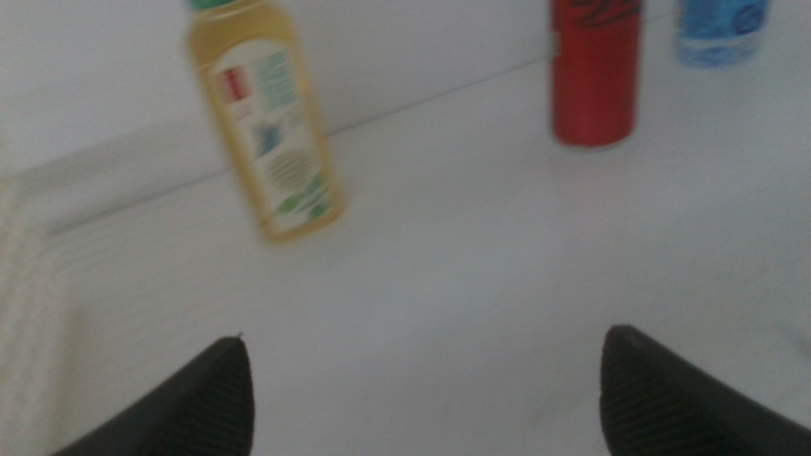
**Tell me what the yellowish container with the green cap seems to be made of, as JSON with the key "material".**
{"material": "plastic"}

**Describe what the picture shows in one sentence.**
Two dark gripper fingers reach over a pale surface, with a yellowish bottle with a green cap, a red cylindrical container and a partly visible blue item standing further back.

**camera image wise should i go up or down to be aiming at the spot at (264, 120)**
Up.

**How far does the arm still need to advance before the fingertips are even with the spot at (264, 120)? (Unit: centimetres)**
Roughly 23.6 centimeters.

**I need the distance between the fingertips and the can at (593, 70). (Unit: centimetres)**
Roughly 28.1 centimeters.

**Does the spot at (264, 120) lie on the left-hand or right-hand side of the gripper?**
Left.

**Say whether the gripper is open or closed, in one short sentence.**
The gripper is open.

